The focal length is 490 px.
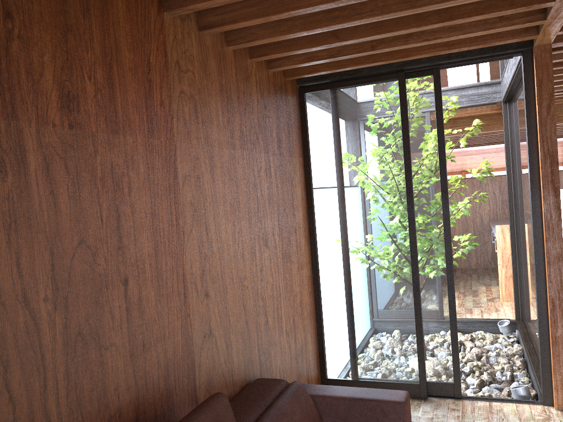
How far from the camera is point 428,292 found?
3.41 meters

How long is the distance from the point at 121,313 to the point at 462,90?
4516 mm

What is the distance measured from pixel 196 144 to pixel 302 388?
1.30 m

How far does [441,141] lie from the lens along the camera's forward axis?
10.8 feet

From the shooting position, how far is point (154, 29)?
1.94 metres

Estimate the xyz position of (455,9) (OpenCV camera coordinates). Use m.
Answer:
(0.82, -1.01, 2.41)

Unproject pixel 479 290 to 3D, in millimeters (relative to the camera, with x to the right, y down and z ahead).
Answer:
(2586, 1042, 6628)

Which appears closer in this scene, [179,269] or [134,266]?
[134,266]

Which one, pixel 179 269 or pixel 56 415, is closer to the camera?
pixel 56 415

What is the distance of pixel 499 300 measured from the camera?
601 cm

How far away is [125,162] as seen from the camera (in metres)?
1.73

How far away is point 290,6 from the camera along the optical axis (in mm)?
2117

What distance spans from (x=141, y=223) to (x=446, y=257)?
7.39 ft

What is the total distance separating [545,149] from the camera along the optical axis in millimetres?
3028

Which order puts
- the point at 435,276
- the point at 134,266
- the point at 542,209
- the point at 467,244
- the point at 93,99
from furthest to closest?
the point at 467,244 > the point at 435,276 > the point at 542,209 > the point at 134,266 > the point at 93,99

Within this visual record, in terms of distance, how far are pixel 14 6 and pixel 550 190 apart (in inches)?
116

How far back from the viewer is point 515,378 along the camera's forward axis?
4.00 meters

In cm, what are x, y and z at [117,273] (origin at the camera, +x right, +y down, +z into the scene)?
(-58, 20, 166)

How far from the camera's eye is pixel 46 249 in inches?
54.6

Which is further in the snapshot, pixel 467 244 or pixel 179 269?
pixel 467 244

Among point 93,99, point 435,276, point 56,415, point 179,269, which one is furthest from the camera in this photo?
point 435,276

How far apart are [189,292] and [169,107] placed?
0.77 meters

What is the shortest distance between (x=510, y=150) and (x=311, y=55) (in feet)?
9.58
